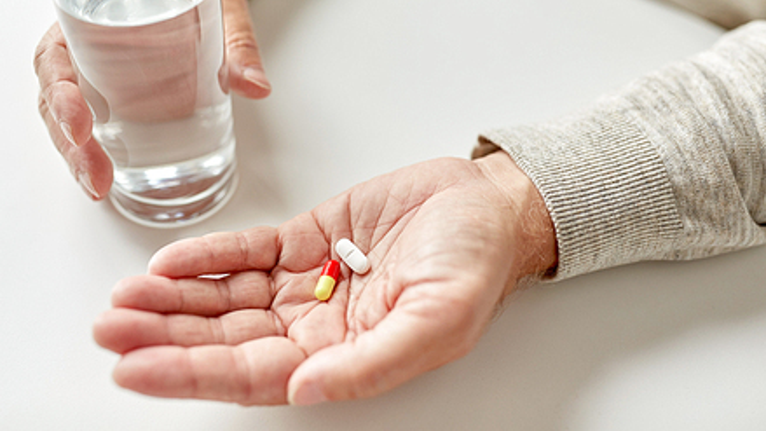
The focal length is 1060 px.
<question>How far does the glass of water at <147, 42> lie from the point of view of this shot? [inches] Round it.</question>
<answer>17 in.</answer>
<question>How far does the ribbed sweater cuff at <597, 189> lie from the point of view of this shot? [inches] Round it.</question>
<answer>18 in.</answer>
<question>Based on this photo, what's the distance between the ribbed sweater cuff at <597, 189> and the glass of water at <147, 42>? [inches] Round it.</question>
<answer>8 in.</answer>
